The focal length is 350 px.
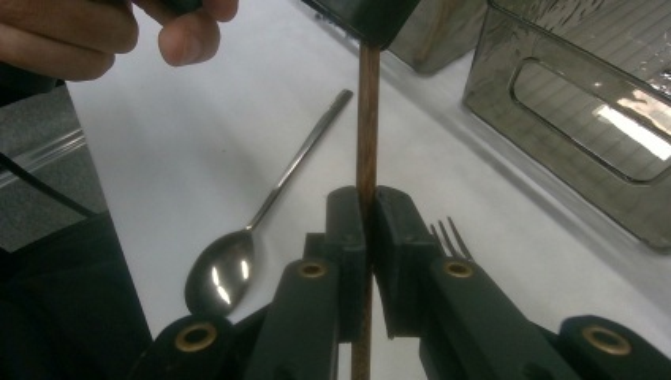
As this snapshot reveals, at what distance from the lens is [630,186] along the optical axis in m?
0.171

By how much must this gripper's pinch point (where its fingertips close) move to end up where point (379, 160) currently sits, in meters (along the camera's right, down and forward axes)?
(0.020, -0.026, 0.116)

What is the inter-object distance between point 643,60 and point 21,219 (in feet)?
4.529

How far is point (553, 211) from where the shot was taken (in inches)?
7.86

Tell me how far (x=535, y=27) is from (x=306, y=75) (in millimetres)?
162

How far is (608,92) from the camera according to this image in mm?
155

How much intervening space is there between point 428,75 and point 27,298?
0.333 m

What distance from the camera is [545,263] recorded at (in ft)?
0.607

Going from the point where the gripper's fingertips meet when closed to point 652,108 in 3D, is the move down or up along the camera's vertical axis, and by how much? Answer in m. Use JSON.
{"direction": "up", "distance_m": 0.041}

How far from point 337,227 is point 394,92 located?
0.656ft

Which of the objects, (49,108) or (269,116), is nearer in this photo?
(269,116)

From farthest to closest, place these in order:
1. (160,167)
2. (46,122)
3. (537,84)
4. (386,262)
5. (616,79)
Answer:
1. (46,122)
2. (160,167)
3. (537,84)
4. (616,79)
5. (386,262)

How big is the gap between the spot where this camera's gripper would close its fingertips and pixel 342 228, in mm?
34

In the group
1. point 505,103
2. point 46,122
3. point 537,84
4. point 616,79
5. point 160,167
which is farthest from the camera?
point 46,122

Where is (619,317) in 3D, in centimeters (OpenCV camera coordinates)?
(14.0, 6.3, 16.9)

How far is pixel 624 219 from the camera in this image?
0.185 m

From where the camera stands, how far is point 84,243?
12.14 inches

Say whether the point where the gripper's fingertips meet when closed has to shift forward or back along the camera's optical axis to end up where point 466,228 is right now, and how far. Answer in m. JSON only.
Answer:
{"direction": "forward", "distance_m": 0.086}

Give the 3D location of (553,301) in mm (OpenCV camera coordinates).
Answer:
(112, 57, 175)

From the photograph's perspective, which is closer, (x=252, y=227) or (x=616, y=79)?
(x=616, y=79)

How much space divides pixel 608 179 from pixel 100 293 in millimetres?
328

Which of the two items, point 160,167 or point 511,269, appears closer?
point 511,269

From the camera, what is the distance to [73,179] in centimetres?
105.2

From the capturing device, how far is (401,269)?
0.241ft

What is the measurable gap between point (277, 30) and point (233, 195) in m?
0.168

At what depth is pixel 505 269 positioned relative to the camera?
18.5 cm

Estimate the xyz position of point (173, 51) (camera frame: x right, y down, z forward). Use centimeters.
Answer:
(-6.3, -5.4, 13.4)
